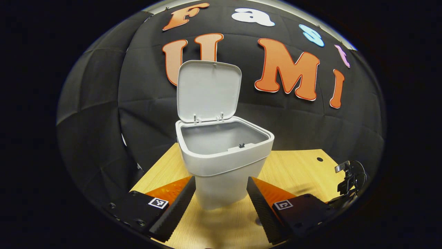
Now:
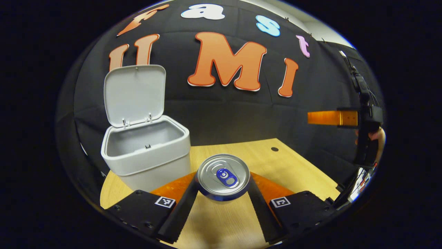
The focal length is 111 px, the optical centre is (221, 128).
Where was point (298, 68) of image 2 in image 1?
[344, 80]
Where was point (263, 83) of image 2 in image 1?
[319, 93]
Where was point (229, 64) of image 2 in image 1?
[291, 73]
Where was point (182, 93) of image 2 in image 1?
[247, 96]
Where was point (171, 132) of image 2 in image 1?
[242, 133]
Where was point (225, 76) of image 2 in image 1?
[288, 84]
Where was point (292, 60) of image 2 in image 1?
[339, 71]
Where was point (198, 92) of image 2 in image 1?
[262, 97]
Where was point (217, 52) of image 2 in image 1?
[280, 60]
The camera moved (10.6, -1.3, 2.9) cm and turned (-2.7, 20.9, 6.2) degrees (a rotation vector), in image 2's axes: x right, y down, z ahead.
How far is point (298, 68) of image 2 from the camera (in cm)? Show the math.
In image 1: (344, 80)
Lens distortion: too large to triangulate
Depth ~ 51.1 cm
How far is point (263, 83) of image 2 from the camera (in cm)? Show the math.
In image 1: (319, 93)
Lens distortion: too large to triangulate
Depth ~ 53.6 cm
